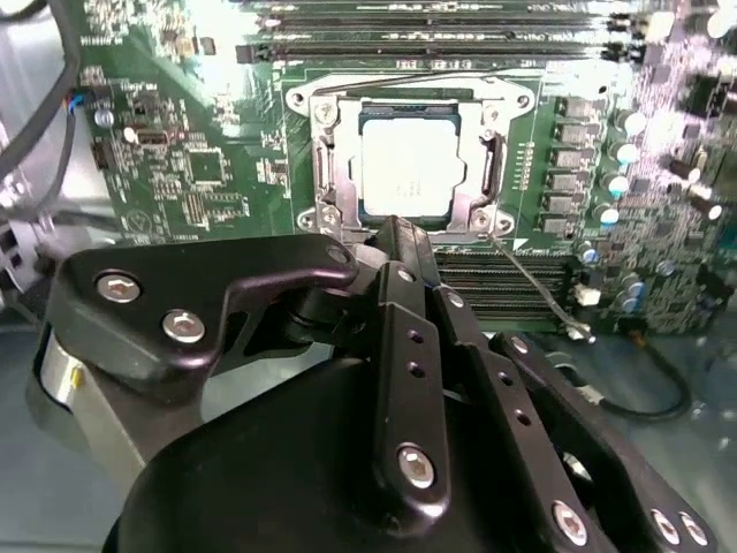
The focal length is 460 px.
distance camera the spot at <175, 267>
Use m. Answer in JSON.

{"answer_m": 0.084}

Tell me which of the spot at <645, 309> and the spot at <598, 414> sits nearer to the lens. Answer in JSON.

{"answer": "spot at <598, 414>"}

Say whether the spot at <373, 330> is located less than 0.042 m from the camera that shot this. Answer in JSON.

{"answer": false}

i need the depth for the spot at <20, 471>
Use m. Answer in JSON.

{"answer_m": 0.179}

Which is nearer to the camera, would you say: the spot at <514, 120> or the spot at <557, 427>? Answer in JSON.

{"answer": "spot at <557, 427>"}

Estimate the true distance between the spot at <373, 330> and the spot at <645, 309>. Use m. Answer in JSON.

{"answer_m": 0.199}

